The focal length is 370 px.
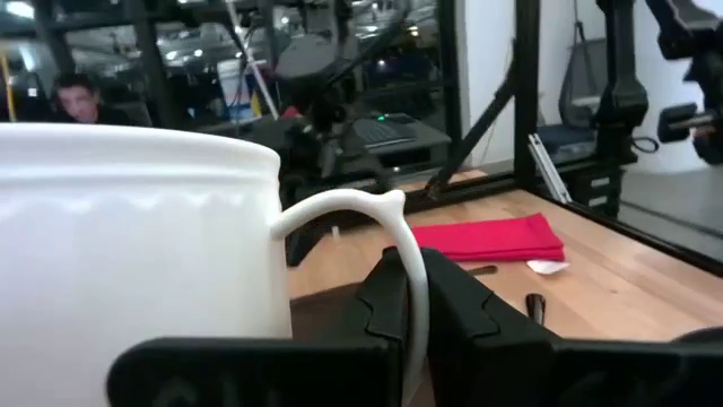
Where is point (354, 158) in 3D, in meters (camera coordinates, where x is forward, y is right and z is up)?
(0.413, -0.012, 0.054)

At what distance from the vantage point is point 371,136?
114.5 cm

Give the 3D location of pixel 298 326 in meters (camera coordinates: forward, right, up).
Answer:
(0.463, -0.084, -0.151)

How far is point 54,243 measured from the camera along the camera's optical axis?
0.232ft

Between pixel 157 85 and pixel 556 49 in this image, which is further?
pixel 556 49

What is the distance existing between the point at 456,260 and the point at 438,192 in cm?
22.7

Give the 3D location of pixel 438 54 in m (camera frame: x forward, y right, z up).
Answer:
(3.651, 0.741, 1.525)

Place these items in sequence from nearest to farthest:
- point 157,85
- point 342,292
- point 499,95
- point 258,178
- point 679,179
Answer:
1. point 258,178
2. point 342,292
3. point 499,95
4. point 157,85
5. point 679,179

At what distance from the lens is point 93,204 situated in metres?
0.074

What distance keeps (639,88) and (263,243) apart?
3.187ft

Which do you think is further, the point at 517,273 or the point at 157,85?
the point at 157,85

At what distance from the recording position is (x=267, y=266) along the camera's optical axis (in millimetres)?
102

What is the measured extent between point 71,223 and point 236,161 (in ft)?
0.122

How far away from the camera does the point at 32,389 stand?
0.069 m

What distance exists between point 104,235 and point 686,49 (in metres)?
0.850

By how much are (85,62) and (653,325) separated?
141.42 inches

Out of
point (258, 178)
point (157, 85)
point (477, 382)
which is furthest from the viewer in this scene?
point (157, 85)

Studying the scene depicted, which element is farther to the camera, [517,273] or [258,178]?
[517,273]

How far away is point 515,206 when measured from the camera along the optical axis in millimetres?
733

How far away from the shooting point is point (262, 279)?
3.95 inches

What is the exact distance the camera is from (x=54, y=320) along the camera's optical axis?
0.230 ft

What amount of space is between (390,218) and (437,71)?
391.4 centimetres

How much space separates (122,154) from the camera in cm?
7.7
